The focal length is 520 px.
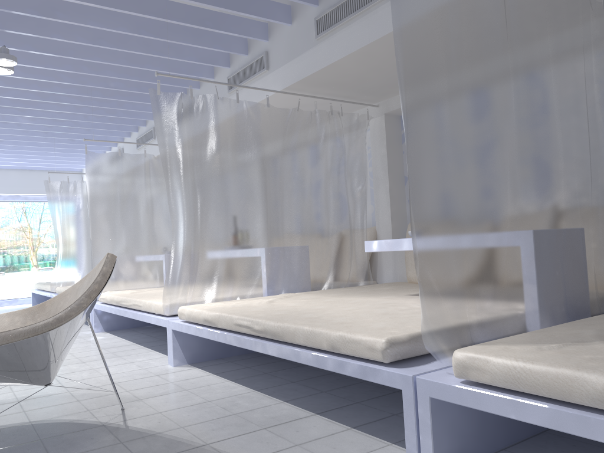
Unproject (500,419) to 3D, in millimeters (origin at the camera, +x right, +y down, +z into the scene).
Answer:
(685, 665, 1806)

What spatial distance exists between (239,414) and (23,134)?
619cm

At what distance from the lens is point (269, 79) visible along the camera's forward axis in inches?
170

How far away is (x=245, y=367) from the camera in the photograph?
3.30 meters

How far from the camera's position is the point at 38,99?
5548mm

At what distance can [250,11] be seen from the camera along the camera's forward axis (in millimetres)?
3824

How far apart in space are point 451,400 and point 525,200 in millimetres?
961

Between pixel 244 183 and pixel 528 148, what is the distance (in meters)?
2.22

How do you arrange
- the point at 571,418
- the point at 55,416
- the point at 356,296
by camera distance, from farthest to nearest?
the point at 356,296
the point at 55,416
the point at 571,418

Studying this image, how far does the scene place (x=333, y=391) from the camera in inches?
104

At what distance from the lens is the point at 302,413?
2304 mm

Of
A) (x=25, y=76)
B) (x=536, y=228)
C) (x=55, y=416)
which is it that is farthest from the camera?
(x=25, y=76)

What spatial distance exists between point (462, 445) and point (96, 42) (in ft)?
13.1

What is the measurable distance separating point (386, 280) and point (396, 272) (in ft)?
0.50

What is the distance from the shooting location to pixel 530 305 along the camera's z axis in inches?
80.1

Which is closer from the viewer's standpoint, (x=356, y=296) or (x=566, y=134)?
(x=566, y=134)

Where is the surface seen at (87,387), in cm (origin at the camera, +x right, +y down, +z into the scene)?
(-124, 92, 301)

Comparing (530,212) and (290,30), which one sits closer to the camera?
(530,212)

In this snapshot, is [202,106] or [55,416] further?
[202,106]

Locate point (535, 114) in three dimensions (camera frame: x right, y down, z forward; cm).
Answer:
(95, -46, 213)

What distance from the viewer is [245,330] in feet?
8.59

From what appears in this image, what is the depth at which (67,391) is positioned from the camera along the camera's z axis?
9.60 ft

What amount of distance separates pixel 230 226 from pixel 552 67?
7.57 ft
